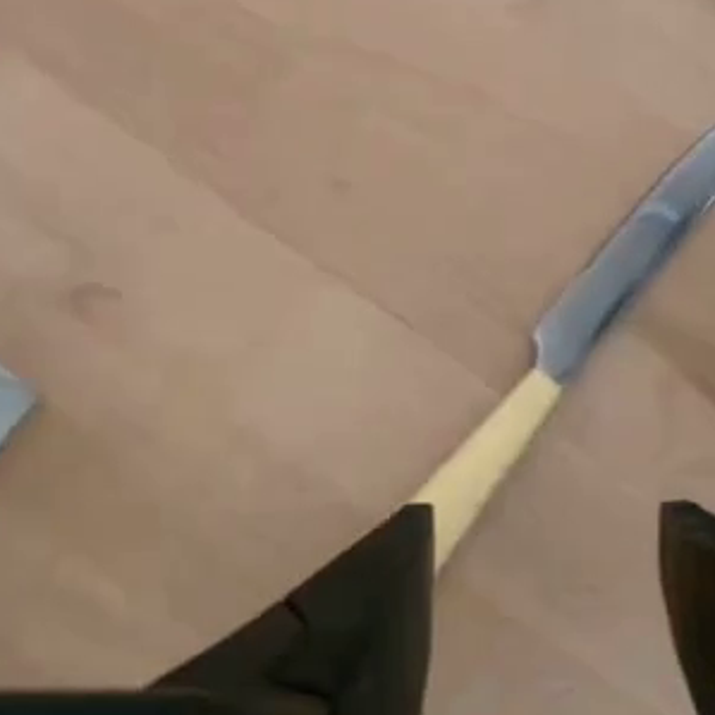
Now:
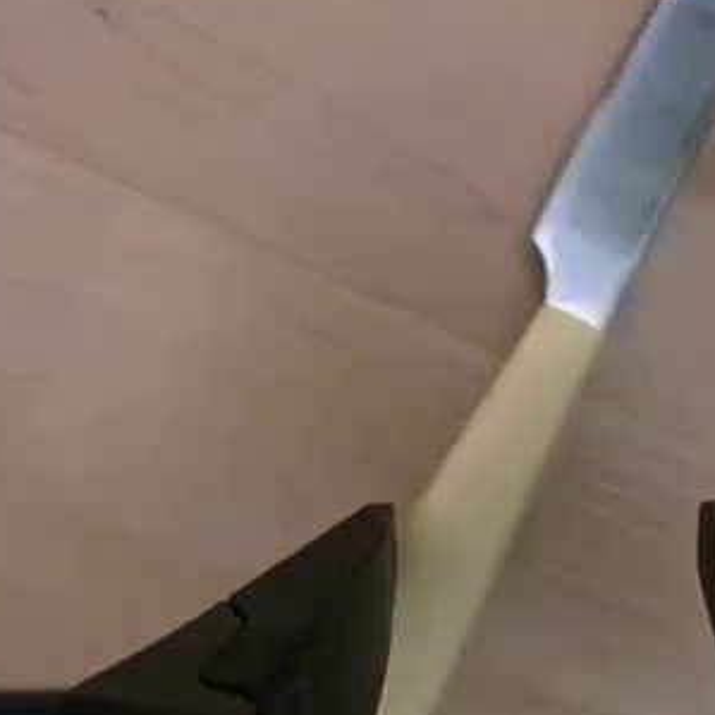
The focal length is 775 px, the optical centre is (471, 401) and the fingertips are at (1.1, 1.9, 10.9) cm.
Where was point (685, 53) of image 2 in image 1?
[640, 244]
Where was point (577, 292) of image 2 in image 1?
[551, 367]
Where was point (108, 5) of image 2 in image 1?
[342, 181]
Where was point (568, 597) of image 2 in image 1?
[524, 548]
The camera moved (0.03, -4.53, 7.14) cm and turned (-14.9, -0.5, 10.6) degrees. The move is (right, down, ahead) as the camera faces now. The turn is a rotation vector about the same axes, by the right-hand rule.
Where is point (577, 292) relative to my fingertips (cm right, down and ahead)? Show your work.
Same point in image 1: (551, 367)
Lens distortion: small
Without the rotation = (551, 367) rotated by (14.9, 0.5, -10.6) degrees = (535, 143)
Parallax in y = 143 - 292 = -149 px
Pixels from centre = 143 - 401 = -258 px
Depth = (focal length * move down - pixels from centre * move ahead) / parallax = (775 * (-4.53) - (-258) * 7.14) / (-149) = (-3510.75 - (-1842.12)) / (-149) = -1668.63 / (-149) = 11.2 cm
Right of the camera = (x - centre x) * depth / focal length = (577 - 471) * 11.2 / 775 = 1.5 cm
Down from the camera = (y - centre y) * depth / focal length = (292 - 401) * 11.2 / 775 = -1.6 cm
From the fingertips = (right, down, depth) - fingertips = (1.5, -1.6, 11.2) - (1.1, 1.9, 10.9) = (0.4, -3.5, 0.3) cm
Would closing now pinch that exact spot? no
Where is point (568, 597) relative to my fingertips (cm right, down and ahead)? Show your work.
Same point in image 1: (524, 548)
Lens distortion: small
Without the rotation = (524, 548) rotated by (14.9, 0.5, -10.6) degrees = (537, 333)
Parallax in y = 333 - 597 = -264 px
Pixels from centre = 333 - 401 = -68 px
Depth = (focal length * move down - pixels from centre * move ahead) / parallax = (775 * (-4.53) - (-68) * 7.14) / (-264) = (-3510.75 - (-485.52)) / (-264) = -3025.23 / (-264) = 11.5 cm
Right of the camera = (x - centre x) * depth / focal length = (568 - 471) * 11.5 / 775 = 1.4 cm
Down from the camera = (y - centre y) * depth / focal length = (597 - 401) * 11.5 / 775 = 2.9 cm
From the fingertips = (right, down, depth) - fingertips = (1.4, 2.9, 11.5) - (1.1, 1.9, 10.9) = (0.3, 1.0, 0.6) cm
Would closing now pinch that exact spot? maybe
